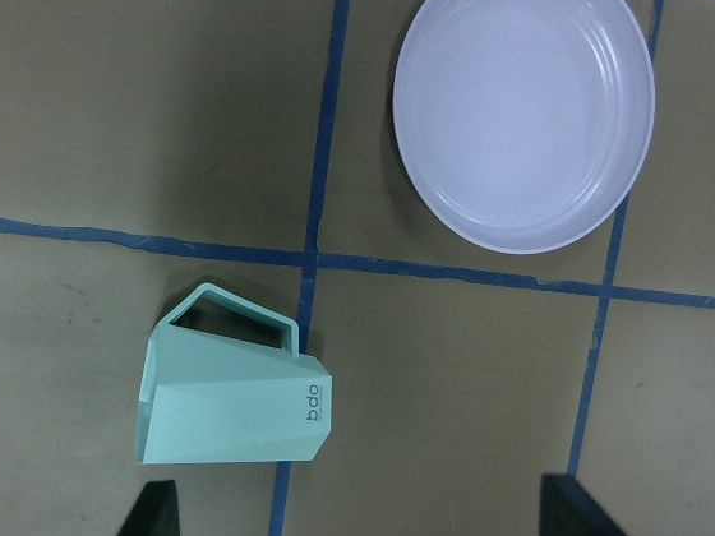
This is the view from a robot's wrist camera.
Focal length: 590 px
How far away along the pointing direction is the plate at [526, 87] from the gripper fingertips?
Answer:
approximately 0.279 meters
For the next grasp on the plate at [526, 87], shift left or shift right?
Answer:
right
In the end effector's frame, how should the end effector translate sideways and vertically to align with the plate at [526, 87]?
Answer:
right by 0.138 meters, up by 0.162 meters
